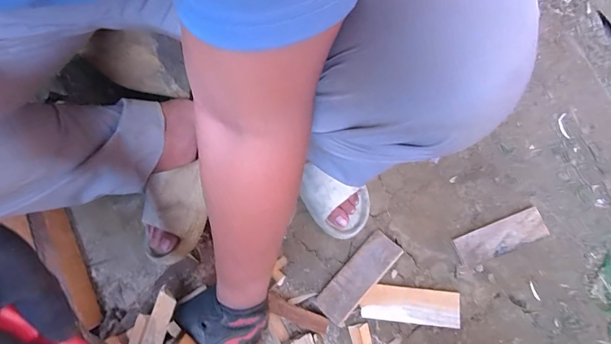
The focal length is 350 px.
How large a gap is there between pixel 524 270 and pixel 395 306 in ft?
0.84

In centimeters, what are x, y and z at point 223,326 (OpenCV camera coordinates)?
(-9.6, 18.1, 41.4)

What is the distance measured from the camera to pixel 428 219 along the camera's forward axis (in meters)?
0.68

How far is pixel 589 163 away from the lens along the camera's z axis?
693mm

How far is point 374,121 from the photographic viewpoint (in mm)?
231

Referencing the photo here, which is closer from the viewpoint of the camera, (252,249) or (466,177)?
(252,249)

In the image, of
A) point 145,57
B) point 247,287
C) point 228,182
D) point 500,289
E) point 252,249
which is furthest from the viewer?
point 500,289

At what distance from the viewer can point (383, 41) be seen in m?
0.21

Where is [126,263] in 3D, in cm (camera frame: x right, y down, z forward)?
(-33.7, 17.3, 66.8)

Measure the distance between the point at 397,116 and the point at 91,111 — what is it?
1.577 feet

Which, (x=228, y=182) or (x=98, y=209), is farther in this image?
(x=98, y=209)

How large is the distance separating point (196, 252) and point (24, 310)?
414 mm

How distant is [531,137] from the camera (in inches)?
27.64

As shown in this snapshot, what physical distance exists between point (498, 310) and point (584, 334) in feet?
0.52

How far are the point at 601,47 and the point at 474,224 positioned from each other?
0.51 meters

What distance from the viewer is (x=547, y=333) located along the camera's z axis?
2.110 feet

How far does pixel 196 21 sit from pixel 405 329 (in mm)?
636

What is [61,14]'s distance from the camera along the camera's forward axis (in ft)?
1.25

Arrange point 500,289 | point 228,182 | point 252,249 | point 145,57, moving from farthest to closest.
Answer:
point 500,289 → point 145,57 → point 252,249 → point 228,182

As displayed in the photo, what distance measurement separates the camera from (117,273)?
2.178 ft

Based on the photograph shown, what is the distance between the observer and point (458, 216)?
684mm

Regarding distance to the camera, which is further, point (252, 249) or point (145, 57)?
point (145, 57)

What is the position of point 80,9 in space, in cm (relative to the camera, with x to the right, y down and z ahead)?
(-24.4, -17.7, 38.3)
